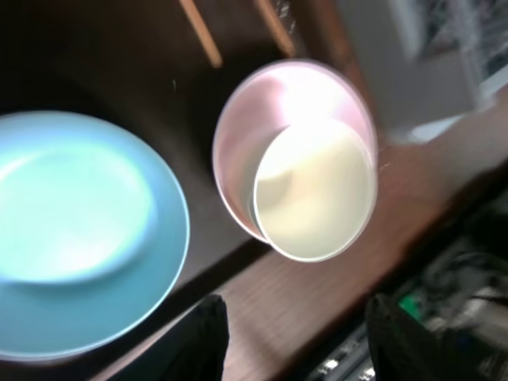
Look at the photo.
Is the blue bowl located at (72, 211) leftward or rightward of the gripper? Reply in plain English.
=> To bring the tool in line with the blue bowl located at (72, 211), nudge it left.
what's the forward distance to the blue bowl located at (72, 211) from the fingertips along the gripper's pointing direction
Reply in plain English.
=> In the gripper's forward direction, the gap from the tips to the blue bowl located at (72, 211) measures 10.2 centimeters.
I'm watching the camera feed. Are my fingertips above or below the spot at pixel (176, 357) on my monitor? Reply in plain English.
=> The fingertips appear above the spot at pixel (176, 357) in the shot.
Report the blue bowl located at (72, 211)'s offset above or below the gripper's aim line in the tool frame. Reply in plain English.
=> For the arm to point straight at the blue bowl located at (72, 211), its up/down shift in the tool frame is 2.6 centimeters down.
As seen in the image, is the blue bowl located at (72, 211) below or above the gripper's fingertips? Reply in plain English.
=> The blue bowl located at (72, 211) appears above the gripper's fingertips in the image.
